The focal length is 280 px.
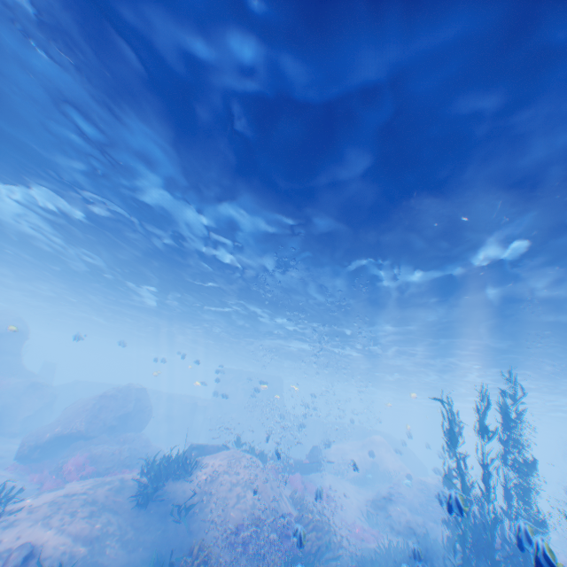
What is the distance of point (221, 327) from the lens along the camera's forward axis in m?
28.9

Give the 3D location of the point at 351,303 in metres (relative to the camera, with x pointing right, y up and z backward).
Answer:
(4.14, -1.22, -17.30)

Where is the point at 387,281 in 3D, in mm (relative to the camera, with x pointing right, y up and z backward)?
(5143, 109, -14008)

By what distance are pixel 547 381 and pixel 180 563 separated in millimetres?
30455

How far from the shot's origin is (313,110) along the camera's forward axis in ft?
23.0

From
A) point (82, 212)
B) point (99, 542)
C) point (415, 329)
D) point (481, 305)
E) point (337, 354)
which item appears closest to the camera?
point (99, 542)

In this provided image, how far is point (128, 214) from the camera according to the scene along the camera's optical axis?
12.9 m

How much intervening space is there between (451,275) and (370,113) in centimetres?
857

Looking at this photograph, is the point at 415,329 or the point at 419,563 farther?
the point at 415,329

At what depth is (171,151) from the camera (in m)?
9.04

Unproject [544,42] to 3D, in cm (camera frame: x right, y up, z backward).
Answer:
(470, 435, -511)

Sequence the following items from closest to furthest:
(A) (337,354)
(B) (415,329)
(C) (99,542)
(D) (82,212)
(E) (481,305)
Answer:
(C) (99,542)
(D) (82,212)
(E) (481,305)
(B) (415,329)
(A) (337,354)

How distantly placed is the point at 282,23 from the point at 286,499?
59.1ft

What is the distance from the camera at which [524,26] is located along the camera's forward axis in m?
4.97

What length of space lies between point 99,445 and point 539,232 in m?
24.7

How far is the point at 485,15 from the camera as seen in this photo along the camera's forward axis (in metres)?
4.95

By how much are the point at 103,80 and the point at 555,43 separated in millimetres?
9853

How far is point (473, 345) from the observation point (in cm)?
2005

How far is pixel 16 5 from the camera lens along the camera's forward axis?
6.15 metres

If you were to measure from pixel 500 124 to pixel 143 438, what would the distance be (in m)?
28.7

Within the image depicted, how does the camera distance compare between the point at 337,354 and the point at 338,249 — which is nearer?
the point at 338,249

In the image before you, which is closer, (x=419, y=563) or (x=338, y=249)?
(x=419, y=563)

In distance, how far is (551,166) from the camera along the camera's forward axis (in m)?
7.17
